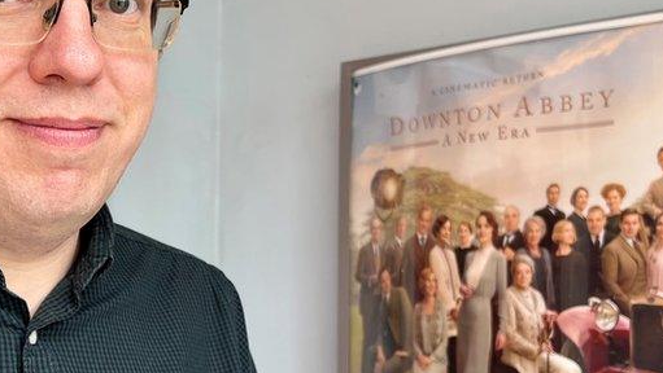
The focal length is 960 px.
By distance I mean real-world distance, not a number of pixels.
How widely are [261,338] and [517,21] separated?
0.75m

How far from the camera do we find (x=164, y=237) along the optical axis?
1.88 m

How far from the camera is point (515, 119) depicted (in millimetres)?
1424

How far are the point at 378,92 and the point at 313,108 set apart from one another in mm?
214

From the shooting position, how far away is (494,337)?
56.1 inches

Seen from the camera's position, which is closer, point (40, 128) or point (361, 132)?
point (40, 128)

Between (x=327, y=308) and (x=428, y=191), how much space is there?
335mm

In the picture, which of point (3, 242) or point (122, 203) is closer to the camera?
point (3, 242)

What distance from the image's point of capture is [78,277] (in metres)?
0.85

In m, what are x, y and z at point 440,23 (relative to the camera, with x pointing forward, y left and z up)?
(1.59, -0.17, 0.26)

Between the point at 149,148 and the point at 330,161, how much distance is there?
1.24 ft

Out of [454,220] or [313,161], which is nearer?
[454,220]

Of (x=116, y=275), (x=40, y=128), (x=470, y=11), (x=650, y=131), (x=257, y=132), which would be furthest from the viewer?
(x=257, y=132)

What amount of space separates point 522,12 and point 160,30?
787 mm

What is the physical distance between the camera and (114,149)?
782 mm

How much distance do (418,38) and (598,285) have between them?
1.72 feet

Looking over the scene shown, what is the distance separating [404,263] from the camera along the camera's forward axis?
60.9 inches

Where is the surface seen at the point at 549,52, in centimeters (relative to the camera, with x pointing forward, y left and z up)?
(139, -30, 19)

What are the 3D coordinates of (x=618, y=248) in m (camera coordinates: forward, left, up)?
(1.32, -0.38, -0.08)

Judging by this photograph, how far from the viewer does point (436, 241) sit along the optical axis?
1.51 meters

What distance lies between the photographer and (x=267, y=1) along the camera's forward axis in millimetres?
1873

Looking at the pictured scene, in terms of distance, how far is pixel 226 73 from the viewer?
1.94 meters

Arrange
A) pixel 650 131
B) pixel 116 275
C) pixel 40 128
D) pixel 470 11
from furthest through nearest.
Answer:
pixel 470 11 → pixel 650 131 → pixel 116 275 → pixel 40 128
